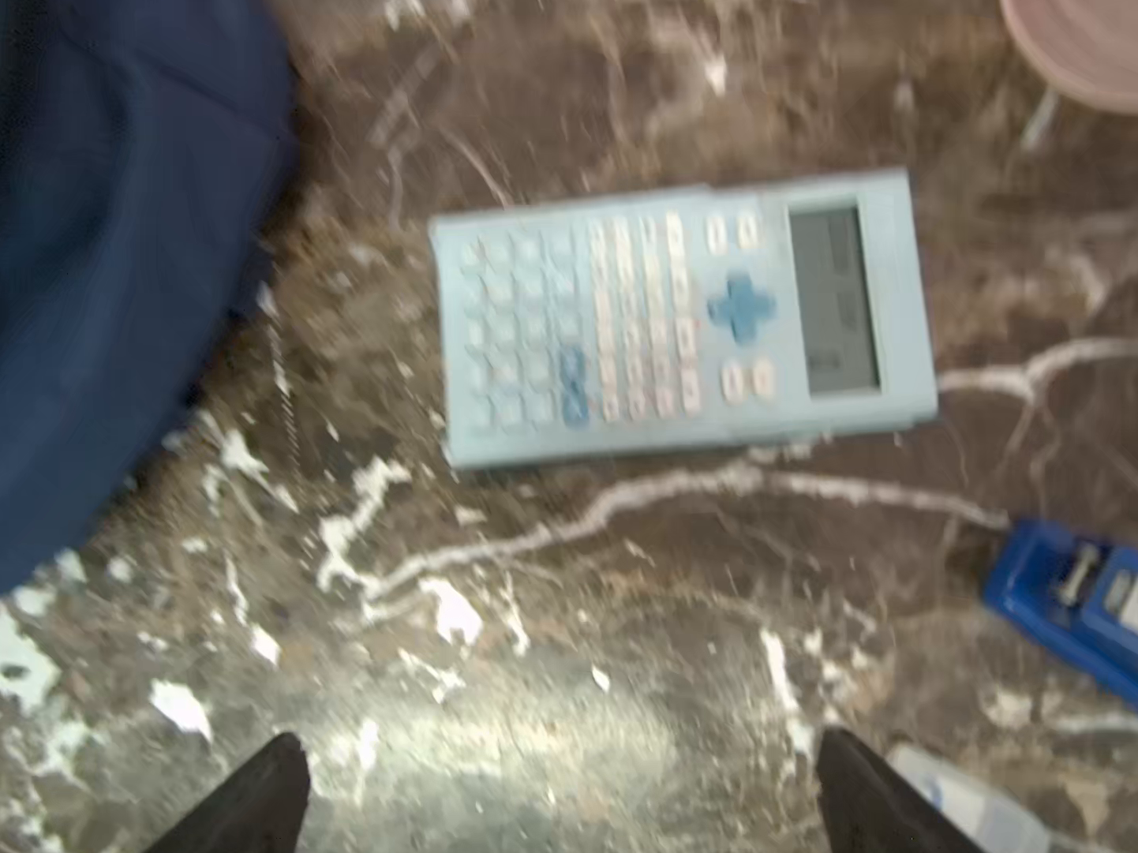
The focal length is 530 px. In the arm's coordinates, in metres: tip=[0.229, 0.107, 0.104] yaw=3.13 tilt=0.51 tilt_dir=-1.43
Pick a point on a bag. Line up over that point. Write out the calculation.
Bag: at (52, 144)
Going straight down, the gripper lands at: (577, 574)
Gap right in the picture ≈ -0.133 m
Gap up in the picture ≈ 0.118 m
Picture right, in the arm's axes = (cos(yaw), sin(yaw)) = (cos(3.13), sin(3.13)) = (-1.000, 0.012)
Picture up, in the arm's axes = (-sin(yaw), cos(yaw)) = (-0.012, -1.000)
Move = gap right × picture right + gap up × picture up = -0.133 × (-1.000, 0.012) + 0.118 × (-0.012, -1.000) = (0.132, -0.120) m
Goal = tip + move = (0.229, 0.107) + (0.132, -0.120) = (0.361, -0.013) m
Distance to move = √(0.132² + (-0.120)²) = 0.178 m
Lined up before the move (within 0.02 m)? 0.178 ≥ 0.02, so no
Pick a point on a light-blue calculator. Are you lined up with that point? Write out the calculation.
Light-blue calculator: at (678, 319)
Going straight down, the gripper lands at: (577, 574)
Gap right in the picture ≈ 0.035 m
Gap up in the picture ≈ 0.082 m
Picture right, in the arm's axes = (cos(yaw), sin(yaw)) = (cos(3.13), sin(3.13)) = (-1.000, 0.012)
Picture up, in the arm's axes = (-sin(yaw), cos(yaw)) = (-0.012, -1.000)
Move = gap right × picture right + gap up × picture up = 0.035 × (-1.000, 0.012) + 0.082 × (-0.012, -1.000) = (-0.036, -0.082) m
Goal = tip + move = (0.229, 0.107) + (-0.036, -0.082) = (0.193, 0.025) m
Distance to move = √((-0.036)² + (-0.082)²) = 0.090 m
Lined up (within 0.02 m)? 0.090 ≥ 0.02, so no
